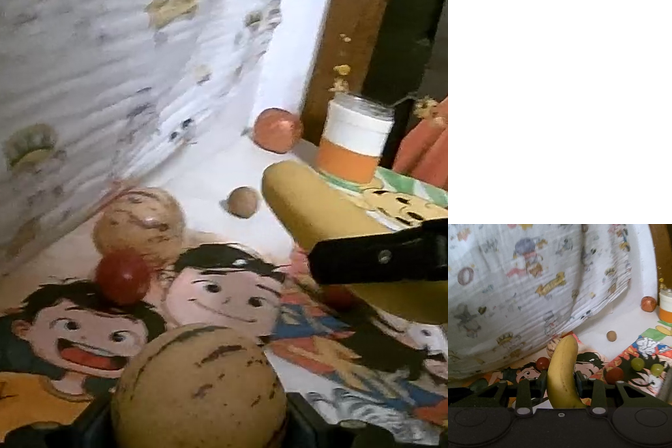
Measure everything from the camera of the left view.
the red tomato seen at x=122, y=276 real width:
1 in
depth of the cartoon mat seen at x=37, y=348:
8 in
